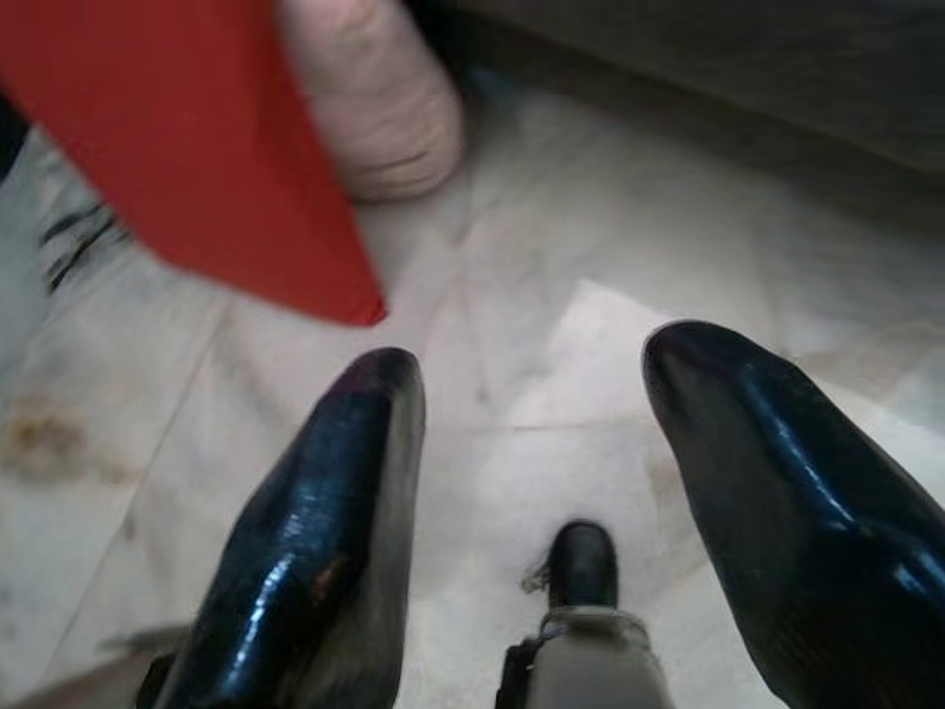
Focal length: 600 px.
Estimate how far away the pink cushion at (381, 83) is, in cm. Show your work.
Real size ≈ 12.8 cm
Edges: (310, 114), (437, 60)
Size in the image = sqrt((437 - 310)^2 + (114 - 60)^2) = 138 px
Depth = focal length * real size / size in the image = 600 * 12.8 / 138 = 55.7 cm
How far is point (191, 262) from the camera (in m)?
0.75
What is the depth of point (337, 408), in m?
0.07
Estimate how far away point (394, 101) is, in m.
0.53
